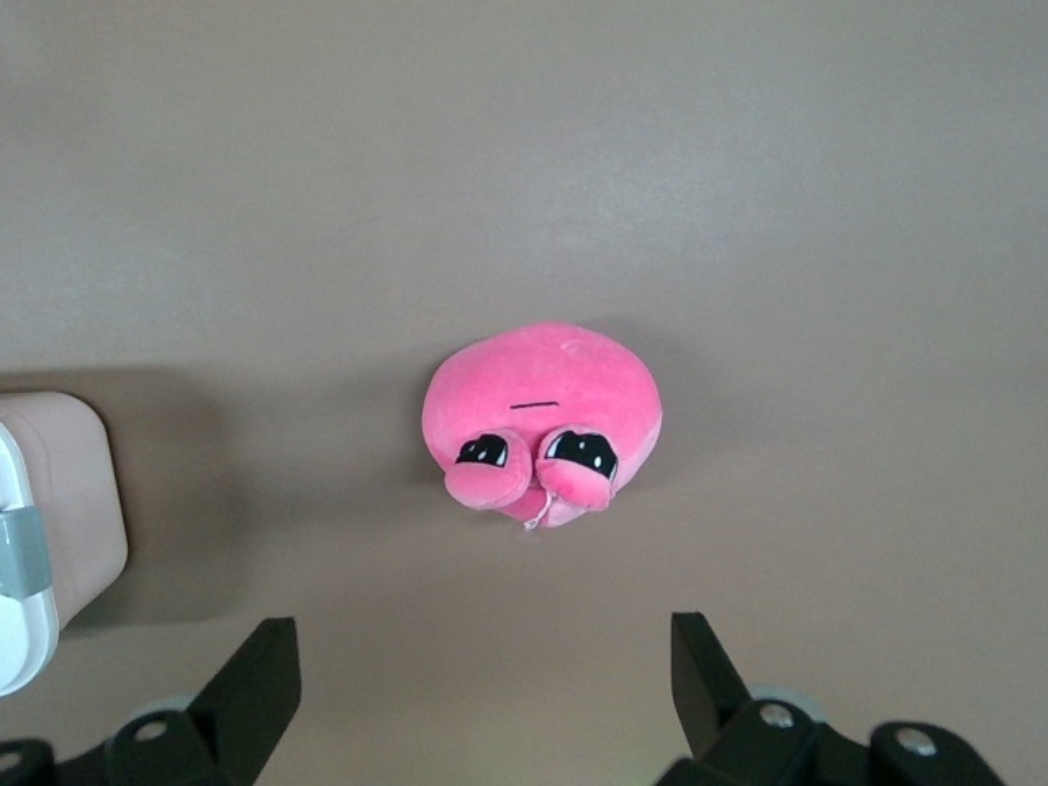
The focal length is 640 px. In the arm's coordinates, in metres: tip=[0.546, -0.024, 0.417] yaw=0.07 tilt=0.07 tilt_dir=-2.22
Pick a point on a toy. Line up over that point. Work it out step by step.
Toy: pixel (544, 413)
Where the gripper would land: (527, 411)
Error right in the image ~ 0.011 m
Error up in the image ~ -0.002 m
Image right, in the arm's axes = (cos(yaw), sin(yaw)) = (cos(0.07), sin(0.07)) = (0.998, 0.070)
Image up, in the arm's axes = (-sin(yaw), cos(yaw)) = (-0.070, 0.998)
Move = error right * image right + error up * image up = 0.011 * (0.998, 0.070) + (-0.002) * (-0.070, 0.998) = (0.011, -0.001) m
Goal = tip + move = (0.546, -0.024) + (0.011, -0.001) = (0.557, -0.025) m
Distance to move = sqrt(0.011**2 + (-0.001)**2) = 0.011 m
Lined up before moving (within 0.02 m)? 0.011 < 0.02, so yes
